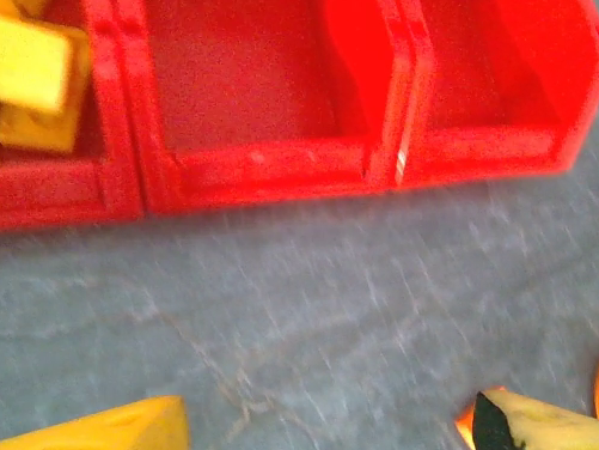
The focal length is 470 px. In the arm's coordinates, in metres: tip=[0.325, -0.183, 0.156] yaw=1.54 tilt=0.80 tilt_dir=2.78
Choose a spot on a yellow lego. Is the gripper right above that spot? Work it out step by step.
Yellow lego: pixel (10, 61)
Where the gripper would land: (236, 398)
Error right in the picture ~ -0.103 m
Error up in the picture ~ 0.131 m
Picture right, in the arm's axes = (cos(yaw), sin(yaw)) = (cos(1.54), sin(1.54)) = (0.031, 1.000)
Picture up, in the arm's axes = (-sin(yaw), cos(yaw)) = (-1.000, 0.031)
Move = error right * picture right + error up * picture up = -0.103 * (0.031, 1.000) + 0.131 * (-1.000, 0.031) = (-0.134, -0.099) m
Target = tip + move = (0.325, -0.183) + (-0.134, -0.099) = (0.191, -0.282) m
Distance to move = sqrt((-0.134)**2 + (-0.099)**2) = 0.167 m
Lined up (within 0.02 m)? 0.167 >= 0.02, so no
